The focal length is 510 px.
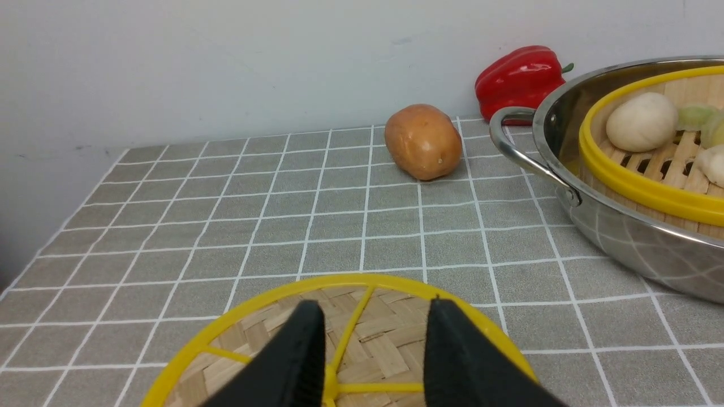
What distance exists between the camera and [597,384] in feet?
0.886

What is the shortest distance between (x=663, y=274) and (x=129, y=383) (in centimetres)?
32.4

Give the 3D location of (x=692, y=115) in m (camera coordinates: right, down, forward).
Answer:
(0.255, -0.074, 0.398)

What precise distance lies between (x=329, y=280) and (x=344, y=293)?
0.80 inches

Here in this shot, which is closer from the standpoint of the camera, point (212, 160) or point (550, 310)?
point (550, 310)

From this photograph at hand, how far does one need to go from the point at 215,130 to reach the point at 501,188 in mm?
344

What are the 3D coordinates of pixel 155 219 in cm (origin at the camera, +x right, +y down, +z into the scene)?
(-19.1, 0.8, 46.9)

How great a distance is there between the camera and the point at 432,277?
35.2cm

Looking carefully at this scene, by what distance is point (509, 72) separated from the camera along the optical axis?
487 mm

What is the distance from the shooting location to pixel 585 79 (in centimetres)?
40.7

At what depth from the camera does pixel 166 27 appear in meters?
0.526

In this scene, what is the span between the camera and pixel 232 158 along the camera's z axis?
21.67 inches

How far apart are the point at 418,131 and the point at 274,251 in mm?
157

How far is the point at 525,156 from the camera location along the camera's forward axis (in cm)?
33.4

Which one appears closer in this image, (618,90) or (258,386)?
(258,386)

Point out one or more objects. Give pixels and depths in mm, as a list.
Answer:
- red bell pepper (517, 77): 485 mm
- grey white-gridded tablecloth (226, 226): 443 mm
- yellow-rimmed bamboo steamer (639, 189): 300 mm
- brown potato (422, 141): 431 mm
- shiny steel pot (633, 242): 292 mm

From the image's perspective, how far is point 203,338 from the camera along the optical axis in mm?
296

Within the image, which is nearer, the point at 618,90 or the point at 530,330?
the point at 530,330
